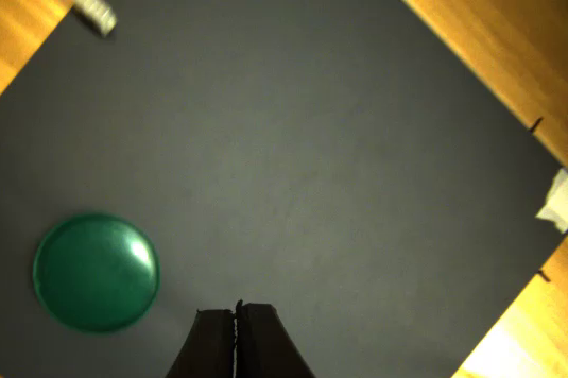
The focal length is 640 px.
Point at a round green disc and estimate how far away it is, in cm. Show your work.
Pixel: (96, 272)
Opposite edges: (53, 316), (139, 230)
Size in the image = √((139 - 53)² + (316 - 230)²) = 122 px
Physical size ≈ 7.5 cm
Depth = focal length · physical size / size in the image = 640 · 7.5 / 122 = 39.3 cm
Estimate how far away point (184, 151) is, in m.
0.407
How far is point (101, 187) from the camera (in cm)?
40.3
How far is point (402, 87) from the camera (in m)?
0.410
